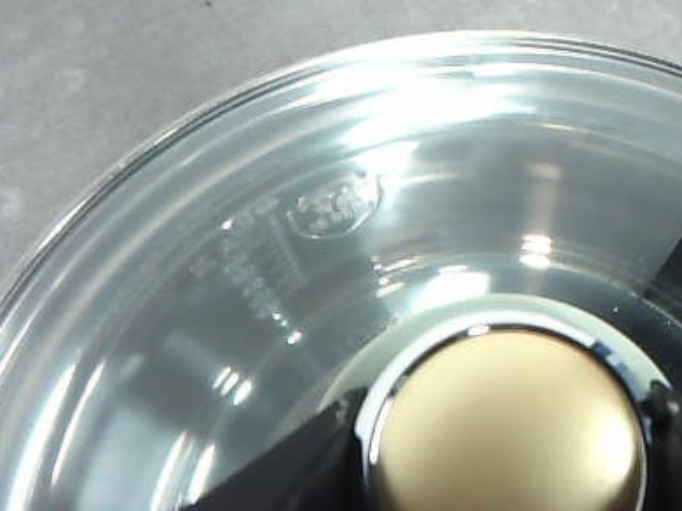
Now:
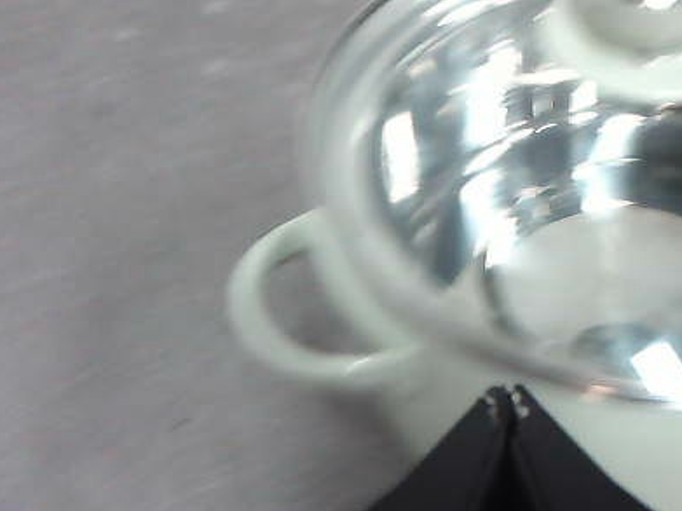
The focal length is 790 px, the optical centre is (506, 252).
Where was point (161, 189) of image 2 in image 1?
out of view
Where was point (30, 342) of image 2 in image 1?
out of view
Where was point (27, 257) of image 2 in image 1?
out of view
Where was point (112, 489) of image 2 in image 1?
out of view
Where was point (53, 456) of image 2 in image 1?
out of view
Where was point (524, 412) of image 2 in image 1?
on the gripper
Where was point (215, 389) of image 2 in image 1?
out of view
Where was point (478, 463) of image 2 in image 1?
on the gripper
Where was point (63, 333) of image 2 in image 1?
out of view
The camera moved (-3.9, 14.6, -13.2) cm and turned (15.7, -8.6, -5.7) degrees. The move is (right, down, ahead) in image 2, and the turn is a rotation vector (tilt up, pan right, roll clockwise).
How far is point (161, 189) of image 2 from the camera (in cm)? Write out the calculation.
Same point in image 1: out of view, so can't triangulate
Depth ≈ 46.5 cm
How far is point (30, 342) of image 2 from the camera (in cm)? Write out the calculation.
Same point in image 1: out of view, so can't triangulate
Depth ≈ 39.8 cm
